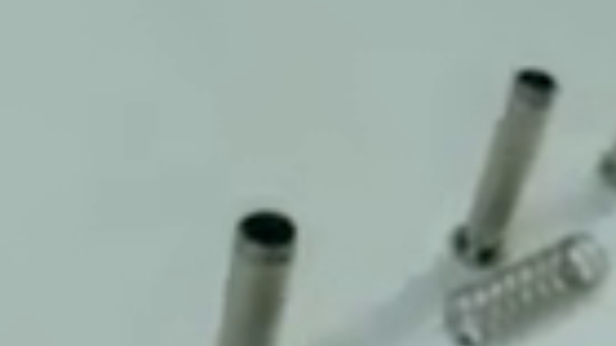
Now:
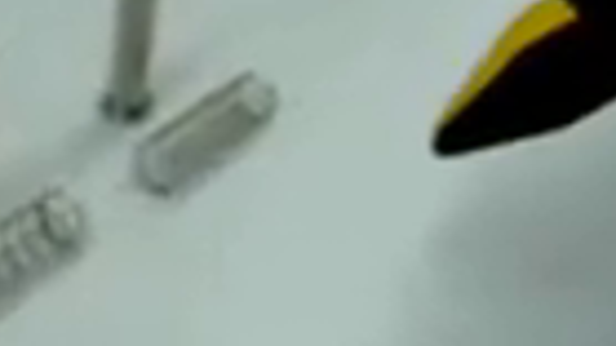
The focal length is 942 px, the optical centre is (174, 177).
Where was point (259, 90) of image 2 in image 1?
out of view
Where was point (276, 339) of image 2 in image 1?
out of view
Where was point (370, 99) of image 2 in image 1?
out of view
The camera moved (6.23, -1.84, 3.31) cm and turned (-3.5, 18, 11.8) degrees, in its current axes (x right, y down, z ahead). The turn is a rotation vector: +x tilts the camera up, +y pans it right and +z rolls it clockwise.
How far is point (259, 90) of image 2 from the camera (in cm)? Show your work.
In image 1: out of view, so can't triangulate
Estimated depth ≈ 28.4 cm
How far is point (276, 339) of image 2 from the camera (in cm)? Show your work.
In image 1: out of view, so can't triangulate
Estimated depth ≈ 22.5 cm
